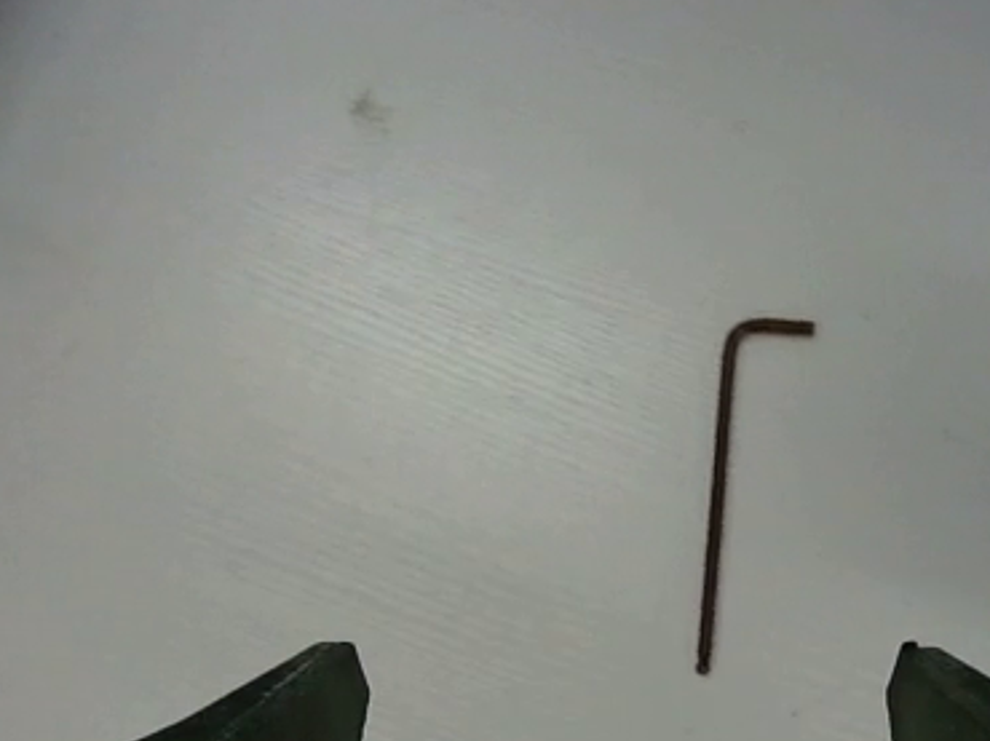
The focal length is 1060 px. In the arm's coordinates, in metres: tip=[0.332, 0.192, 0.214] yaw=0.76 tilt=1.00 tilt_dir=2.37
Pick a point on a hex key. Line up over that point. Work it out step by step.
Hex key: at (745, 330)
Spot straight below the gripper: (671, 671)
Error right in the picture ≈ 0.028 m
Error up in the picture ≈ 0.118 m
Picture right, in the arm's axes = (cos(yaw), sin(yaw)) = (cos(0.76), sin(0.76)) = (0.725, 0.689)
Picture up, in the arm's axes = (-sin(yaw), cos(yaw)) = (-0.689, 0.725)
Move = error right * picture right + error up * picture up = 0.028 * (0.725, 0.689) + 0.118 * (-0.689, 0.725) = (-0.061, 0.105) m
New position = tip + move = (0.332, 0.192) + (-0.061, 0.105) = (0.271, 0.297) m
Distance to move = sqrt((-0.061)^2 + 0.105^2) = 0.121 m
Lined up already (within 0.02 m)? 0.121 >= 0.02, so no
